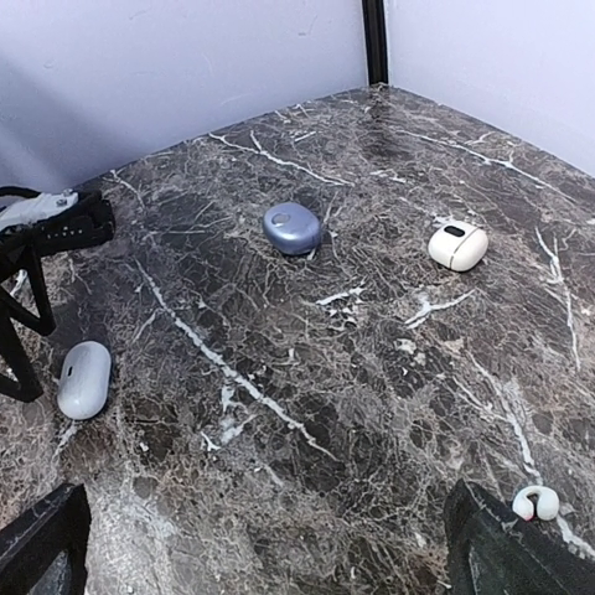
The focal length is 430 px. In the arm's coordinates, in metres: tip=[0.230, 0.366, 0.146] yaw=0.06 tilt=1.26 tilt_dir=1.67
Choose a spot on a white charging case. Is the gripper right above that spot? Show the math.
White charging case: pixel (88, 362)
Where the gripper would land: (303, 587)
Error right in the picture ≈ -0.150 m
Error up in the picture ≈ 0.150 m
Picture right, in the arm's axes = (cos(yaw), sin(yaw)) = (cos(0.06), sin(0.06)) = (0.998, 0.060)
Picture up, in the arm's axes = (-sin(yaw), cos(yaw)) = (-0.060, 0.998)
Move = error right * picture right + error up * picture up = -0.150 * (0.998, 0.060) + 0.150 * (-0.060, 0.998) = (-0.159, 0.141) m
Target = tip + move = (0.230, 0.366) + (-0.159, 0.141) = (0.071, 0.507) m
Length of the move = sqrt((-0.159)^2 + 0.141^2) = 0.213 m
Lined up (within 0.02 m)? 0.213 >= 0.02, so no
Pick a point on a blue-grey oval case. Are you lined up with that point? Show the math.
Blue-grey oval case: pixel (293, 228)
Where the gripper would land: (303, 587)
Error right in the picture ≈ 0.009 m, ignoring height (the point only appears left of the landing spot because of the viewpoint)
Error up in the picture ≈ 0.279 m
Picture right, in the arm's axes = (cos(yaw), sin(yaw)) = (cos(0.06), sin(0.06)) = (0.998, 0.060)
Picture up, in the arm's axes = (-sin(yaw), cos(yaw)) = (-0.060, 0.998)
Move = error right * picture right + error up * picture up = 0.009 * (0.998, 0.060) + 0.279 * (-0.060, 0.998) = (-0.008, 0.279) m
Target = tip + move = (0.230, 0.366) + (-0.008, 0.279) = (0.222, 0.645) m
Length of the move = sqrt((-0.008)^2 + 0.279^2) = 0.279 m
Lined up (within 0.02 m)? 0.279 >= 0.02, so no
